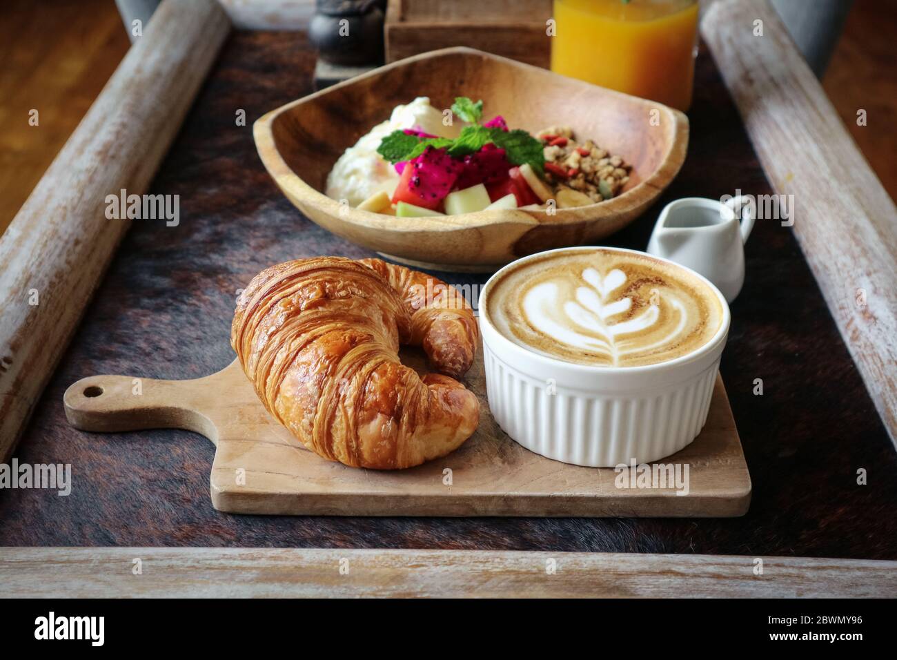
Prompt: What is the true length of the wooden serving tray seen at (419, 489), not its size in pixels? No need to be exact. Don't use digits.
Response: twenty-nine centimetres

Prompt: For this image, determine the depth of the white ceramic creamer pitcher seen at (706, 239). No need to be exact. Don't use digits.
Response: seventy-two centimetres

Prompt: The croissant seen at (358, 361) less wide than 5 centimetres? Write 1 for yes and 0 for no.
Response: 0

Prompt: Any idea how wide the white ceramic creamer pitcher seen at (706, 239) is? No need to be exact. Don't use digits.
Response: five centimetres

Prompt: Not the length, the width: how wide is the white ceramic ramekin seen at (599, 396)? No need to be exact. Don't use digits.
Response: ten centimetres

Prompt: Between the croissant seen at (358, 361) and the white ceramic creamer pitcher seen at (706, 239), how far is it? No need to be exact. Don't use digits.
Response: twenty centimetres

